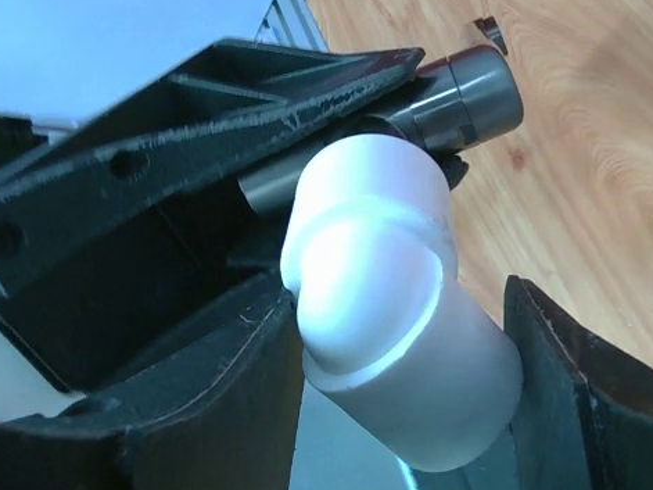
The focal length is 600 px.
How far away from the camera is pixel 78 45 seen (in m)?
0.688

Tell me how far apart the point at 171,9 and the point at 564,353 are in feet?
2.269

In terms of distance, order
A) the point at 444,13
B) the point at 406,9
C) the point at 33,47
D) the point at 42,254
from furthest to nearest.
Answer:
the point at 33,47, the point at 406,9, the point at 444,13, the point at 42,254

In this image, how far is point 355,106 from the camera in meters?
0.157

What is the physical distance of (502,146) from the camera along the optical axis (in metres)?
0.414

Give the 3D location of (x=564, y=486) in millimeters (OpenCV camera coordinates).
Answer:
(31, 32, 76)

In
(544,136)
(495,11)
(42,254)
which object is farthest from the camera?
(495,11)

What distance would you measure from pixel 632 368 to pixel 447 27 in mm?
431

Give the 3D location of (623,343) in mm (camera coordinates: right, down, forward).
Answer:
(176, 59, 336)

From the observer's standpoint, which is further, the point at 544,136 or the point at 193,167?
the point at 544,136

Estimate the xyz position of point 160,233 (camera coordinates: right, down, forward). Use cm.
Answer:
(-4.6, -0.4, 17.6)

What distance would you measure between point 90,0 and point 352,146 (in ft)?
2.029

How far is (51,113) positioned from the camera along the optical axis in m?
0.753

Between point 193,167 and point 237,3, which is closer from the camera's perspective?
point 193,167

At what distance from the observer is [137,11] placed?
2.216 ft

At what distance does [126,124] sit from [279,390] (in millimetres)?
111

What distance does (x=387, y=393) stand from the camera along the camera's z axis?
4.39 inches

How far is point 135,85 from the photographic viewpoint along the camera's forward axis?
0.756 m

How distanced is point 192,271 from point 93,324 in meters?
0.029

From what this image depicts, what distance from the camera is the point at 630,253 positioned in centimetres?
33.0

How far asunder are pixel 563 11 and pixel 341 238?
0.332 m

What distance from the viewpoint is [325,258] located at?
0.377 feet

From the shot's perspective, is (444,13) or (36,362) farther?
(444,13)
